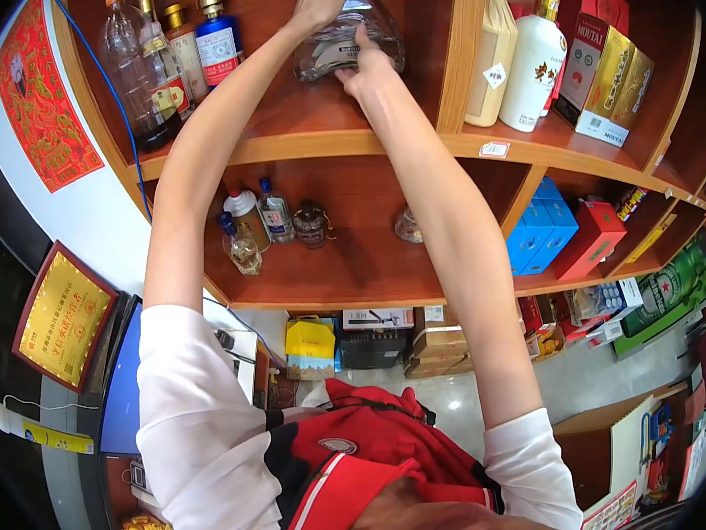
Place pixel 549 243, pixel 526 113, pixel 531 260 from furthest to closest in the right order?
pixel 531 260
pixel 549 243
pixel 526 113

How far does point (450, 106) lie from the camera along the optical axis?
9.96 inches

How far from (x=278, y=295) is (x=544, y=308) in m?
1.190

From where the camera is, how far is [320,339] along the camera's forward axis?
1.306m

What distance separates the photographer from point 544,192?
0.595 metres

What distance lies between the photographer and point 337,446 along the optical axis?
10.11 inches

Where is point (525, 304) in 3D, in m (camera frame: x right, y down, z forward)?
(0.868, 0.210, 1.163)

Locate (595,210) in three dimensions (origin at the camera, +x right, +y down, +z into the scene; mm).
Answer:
(683, -140, 520)

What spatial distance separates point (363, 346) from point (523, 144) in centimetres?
103.4

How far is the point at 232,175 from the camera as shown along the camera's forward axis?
2.154ft

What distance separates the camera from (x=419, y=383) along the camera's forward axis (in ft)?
5.063

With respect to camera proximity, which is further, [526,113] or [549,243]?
[549,243]

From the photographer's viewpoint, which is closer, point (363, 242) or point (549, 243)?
point (549, 243)

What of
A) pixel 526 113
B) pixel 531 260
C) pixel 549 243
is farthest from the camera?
pixel 531 260

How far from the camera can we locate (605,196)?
0.639m

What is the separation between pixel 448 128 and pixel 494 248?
6.30 inches

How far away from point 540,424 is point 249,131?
437 millimetres

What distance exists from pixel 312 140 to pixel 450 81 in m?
0.174

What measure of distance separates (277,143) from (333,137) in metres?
0.069

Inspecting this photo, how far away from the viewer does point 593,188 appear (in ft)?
2.051

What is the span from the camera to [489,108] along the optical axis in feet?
0.912

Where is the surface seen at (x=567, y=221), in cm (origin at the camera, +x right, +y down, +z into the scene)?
(55.3, -10.3, 53.3)
